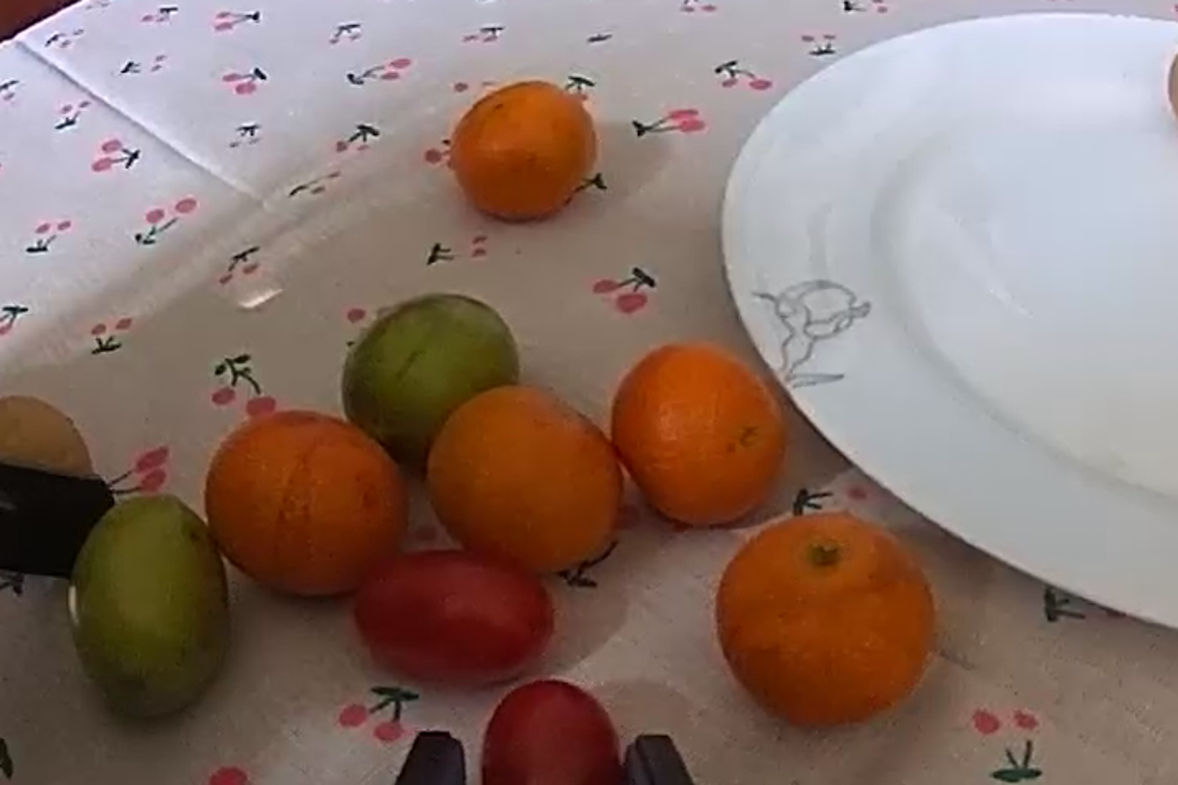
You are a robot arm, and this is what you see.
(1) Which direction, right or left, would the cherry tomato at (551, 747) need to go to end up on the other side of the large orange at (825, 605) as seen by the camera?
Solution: Right.
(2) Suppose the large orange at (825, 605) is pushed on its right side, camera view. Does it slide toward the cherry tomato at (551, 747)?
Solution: Yes.
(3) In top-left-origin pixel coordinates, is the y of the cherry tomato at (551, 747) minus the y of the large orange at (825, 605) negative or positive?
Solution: Positive.
